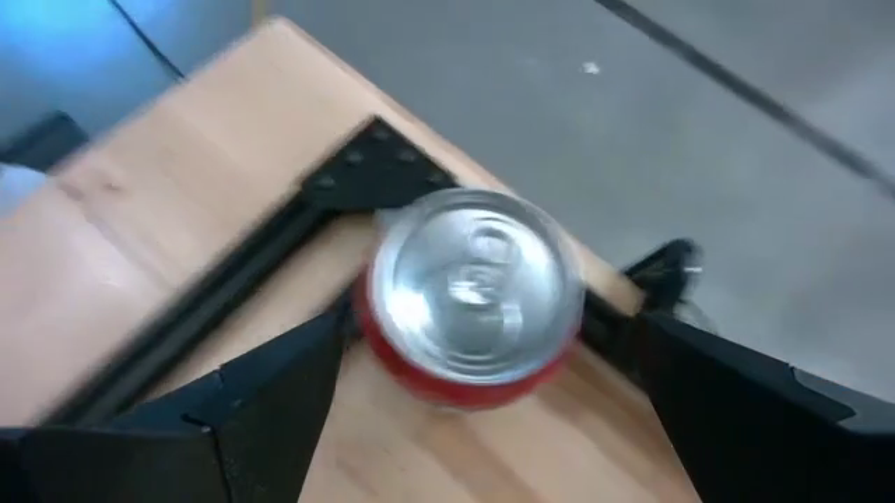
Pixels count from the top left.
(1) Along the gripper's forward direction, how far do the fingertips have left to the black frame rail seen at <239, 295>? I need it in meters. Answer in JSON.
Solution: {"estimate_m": 0.100}
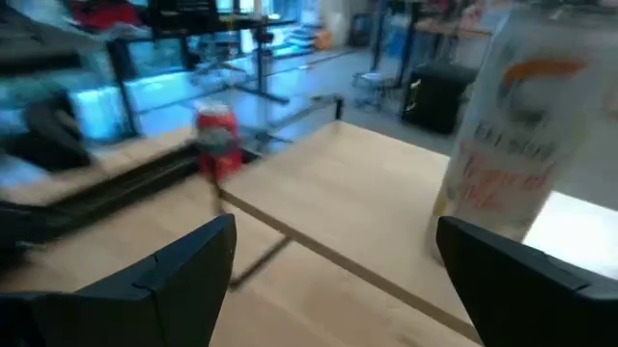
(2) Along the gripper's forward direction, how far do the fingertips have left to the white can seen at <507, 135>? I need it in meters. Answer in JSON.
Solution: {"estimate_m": 0.052}
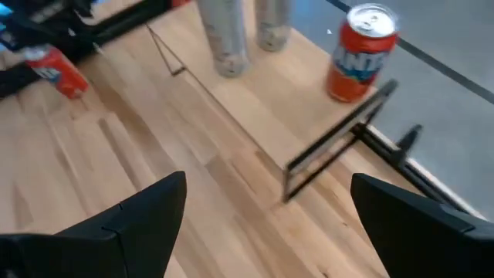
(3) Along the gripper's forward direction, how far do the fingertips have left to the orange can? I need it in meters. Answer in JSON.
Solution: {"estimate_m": 0.199}
